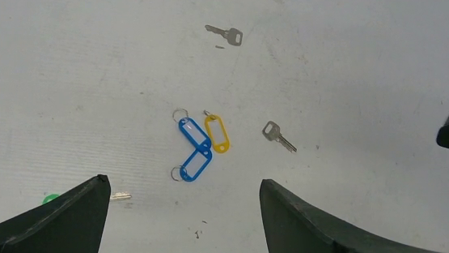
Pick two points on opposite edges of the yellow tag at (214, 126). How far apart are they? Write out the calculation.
True size ≈ 5.0 cm
Edge pixels: (210, 113), (224, 152)
Apparent size = √((224 − 210)² + (152 − 113)²) = 41 px
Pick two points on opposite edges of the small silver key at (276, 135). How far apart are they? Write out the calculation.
True size ≈ 5.0 cm
Edge pixels: (265, 124), (292, 152)
Apparent size = √((292 − 265)² + (152 − 124)²) = 39 px
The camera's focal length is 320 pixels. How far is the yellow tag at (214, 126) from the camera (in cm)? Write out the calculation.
Depth = focal length × true size ÷ apparent size = 320 × 5.0 ÷ 41 = 39.0 cm
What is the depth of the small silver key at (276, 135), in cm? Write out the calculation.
Depth = focal length × true size ÷ apparent size = 320 × 5.0 ÷ 39 = 41.0 cm
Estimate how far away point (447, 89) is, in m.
0.510
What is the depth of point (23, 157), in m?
0.327
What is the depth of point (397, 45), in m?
0.502
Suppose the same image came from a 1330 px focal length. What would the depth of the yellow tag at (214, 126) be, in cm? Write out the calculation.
Depth = focal length × true size ÷ apparent size = 1330 × 5.0 ÷ 41 = 162.2 cm
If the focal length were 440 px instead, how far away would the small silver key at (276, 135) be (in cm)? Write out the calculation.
Depth = focal length × true size ÷ apparent size = 440 × 5.0 ÷ 39 = 56.4 cm
